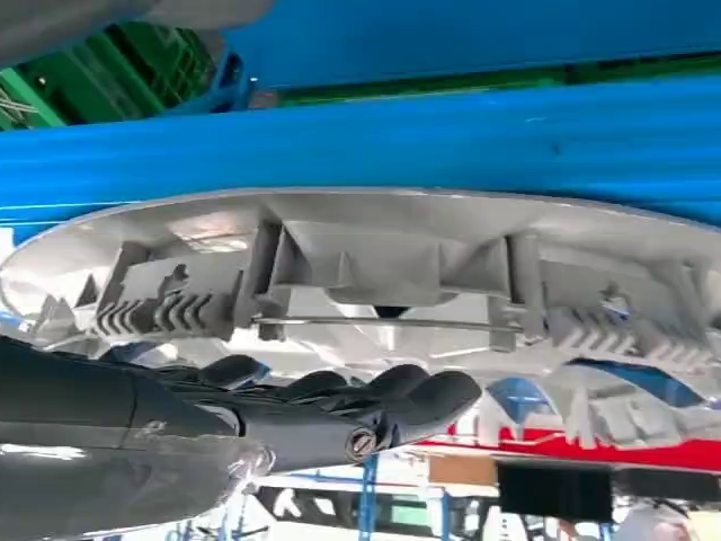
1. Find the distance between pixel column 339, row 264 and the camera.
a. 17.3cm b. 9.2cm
a
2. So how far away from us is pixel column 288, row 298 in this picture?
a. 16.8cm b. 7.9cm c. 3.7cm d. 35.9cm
a
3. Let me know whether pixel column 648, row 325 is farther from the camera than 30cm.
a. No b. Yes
a
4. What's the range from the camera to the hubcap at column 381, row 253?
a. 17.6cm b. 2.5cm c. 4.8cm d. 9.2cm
a
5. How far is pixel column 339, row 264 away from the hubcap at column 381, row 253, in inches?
0.6in
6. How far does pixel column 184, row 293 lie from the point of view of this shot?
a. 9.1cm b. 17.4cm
b
